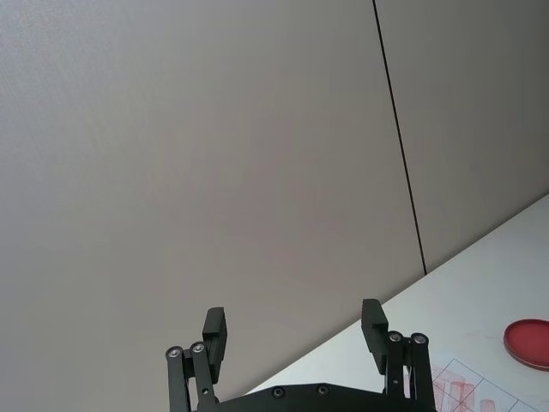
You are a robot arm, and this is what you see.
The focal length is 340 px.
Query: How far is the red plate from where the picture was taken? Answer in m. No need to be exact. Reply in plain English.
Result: 0.36 m.
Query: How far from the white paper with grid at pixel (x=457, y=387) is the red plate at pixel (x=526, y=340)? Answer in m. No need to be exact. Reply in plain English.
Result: That's roughly 0.10 m.
